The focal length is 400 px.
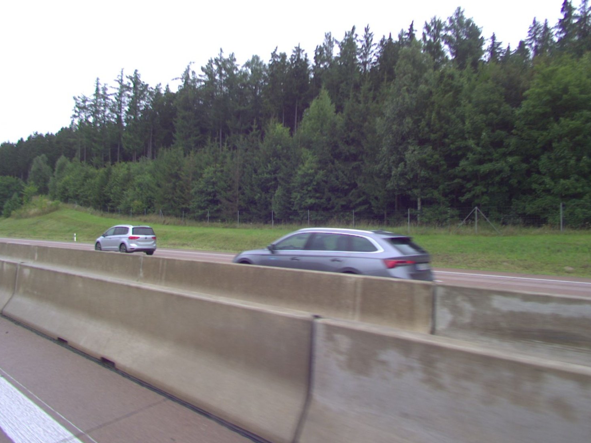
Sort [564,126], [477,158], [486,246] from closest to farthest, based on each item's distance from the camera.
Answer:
[486,246]
[564,126]
[477,158]

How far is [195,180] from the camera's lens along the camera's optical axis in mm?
56885

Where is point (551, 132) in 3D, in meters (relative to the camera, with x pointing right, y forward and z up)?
(17.48, 28.25, 5.91)

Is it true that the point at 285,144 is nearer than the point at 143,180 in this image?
Yes

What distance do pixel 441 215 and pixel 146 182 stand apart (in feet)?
166

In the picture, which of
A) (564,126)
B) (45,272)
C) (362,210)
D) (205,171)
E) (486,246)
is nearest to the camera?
(45,272)

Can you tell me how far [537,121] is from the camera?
2929 centimetres

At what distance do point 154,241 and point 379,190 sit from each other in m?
23.7

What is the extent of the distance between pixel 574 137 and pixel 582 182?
3.02 meters

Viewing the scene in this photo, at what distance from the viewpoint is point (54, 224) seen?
2708 inches

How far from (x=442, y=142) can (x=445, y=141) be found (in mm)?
2299

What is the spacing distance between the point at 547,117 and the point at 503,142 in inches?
127

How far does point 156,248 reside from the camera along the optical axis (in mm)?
19053

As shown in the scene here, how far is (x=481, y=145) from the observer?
3107 cm

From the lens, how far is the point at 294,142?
46842mm

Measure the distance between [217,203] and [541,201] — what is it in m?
36.2

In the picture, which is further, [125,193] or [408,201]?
[125,193]

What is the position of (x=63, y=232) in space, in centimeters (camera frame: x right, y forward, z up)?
(-3685, 6126, -164)

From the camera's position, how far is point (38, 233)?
216ft

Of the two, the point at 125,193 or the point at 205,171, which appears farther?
the point at 125,193

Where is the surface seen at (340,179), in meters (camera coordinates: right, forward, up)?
(4.40, 39.57, 4.05)

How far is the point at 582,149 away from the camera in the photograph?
1083 inches

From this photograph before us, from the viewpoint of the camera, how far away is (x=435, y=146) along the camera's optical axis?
111 feet
